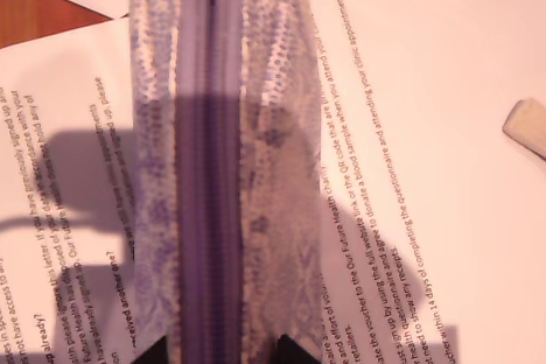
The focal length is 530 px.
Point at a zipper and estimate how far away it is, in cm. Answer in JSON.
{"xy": [207, 110], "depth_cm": 10.6}
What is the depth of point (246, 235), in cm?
10.7
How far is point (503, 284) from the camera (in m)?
0.198
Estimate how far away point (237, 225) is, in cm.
10.5
